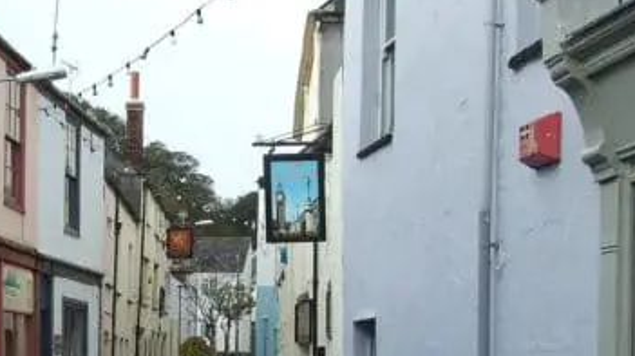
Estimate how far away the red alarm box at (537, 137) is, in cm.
789.5
